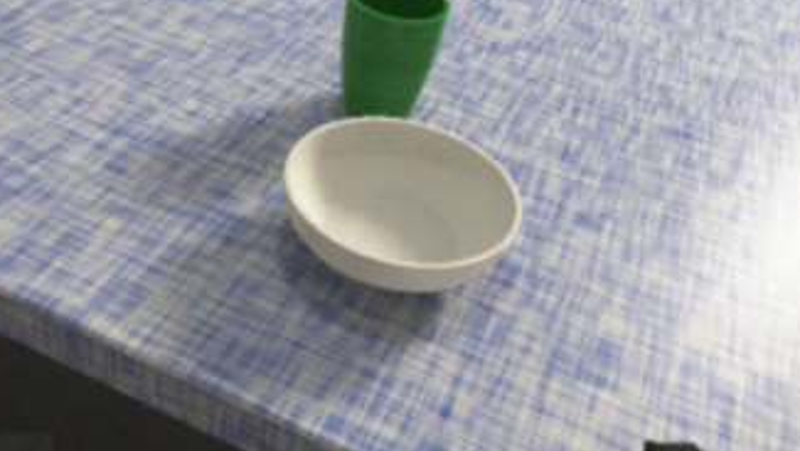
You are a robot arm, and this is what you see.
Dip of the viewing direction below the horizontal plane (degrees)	38
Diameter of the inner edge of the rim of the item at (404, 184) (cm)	10
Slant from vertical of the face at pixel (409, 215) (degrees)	90
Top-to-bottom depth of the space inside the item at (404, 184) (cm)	3
